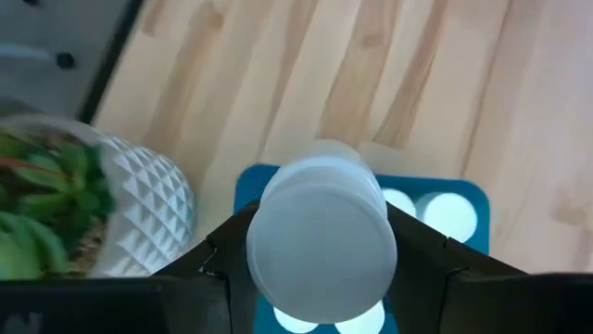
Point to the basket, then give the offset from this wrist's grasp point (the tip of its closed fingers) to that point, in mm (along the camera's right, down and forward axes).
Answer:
[470,196], offset (114, 4, 105)

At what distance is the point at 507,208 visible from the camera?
0.896ft

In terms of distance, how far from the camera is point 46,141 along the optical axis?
17.5cm

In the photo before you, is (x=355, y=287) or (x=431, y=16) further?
(x=431, y=16)

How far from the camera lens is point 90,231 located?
17.3 cm

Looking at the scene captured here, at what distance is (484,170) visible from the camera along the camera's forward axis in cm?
28.0

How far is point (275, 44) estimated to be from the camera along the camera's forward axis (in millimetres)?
317

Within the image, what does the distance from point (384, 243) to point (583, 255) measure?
30.5 centimetres

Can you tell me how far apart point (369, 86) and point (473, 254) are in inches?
10.09

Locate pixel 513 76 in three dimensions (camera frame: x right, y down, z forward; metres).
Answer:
(0.213, -0.085, 0.290)

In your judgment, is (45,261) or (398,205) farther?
(398,205)

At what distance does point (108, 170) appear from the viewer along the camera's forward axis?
0.18 m

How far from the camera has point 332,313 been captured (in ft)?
0.25

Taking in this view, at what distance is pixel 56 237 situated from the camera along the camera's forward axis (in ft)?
0.50

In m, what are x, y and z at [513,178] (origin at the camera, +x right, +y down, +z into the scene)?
(0.202, 0.013, 0.276)

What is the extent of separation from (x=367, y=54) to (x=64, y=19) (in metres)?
1.56

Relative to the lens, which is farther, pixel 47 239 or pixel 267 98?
pixel 267 98

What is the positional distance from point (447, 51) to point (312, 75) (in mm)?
136

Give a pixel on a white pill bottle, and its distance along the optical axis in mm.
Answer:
(320, 242), 73 mm
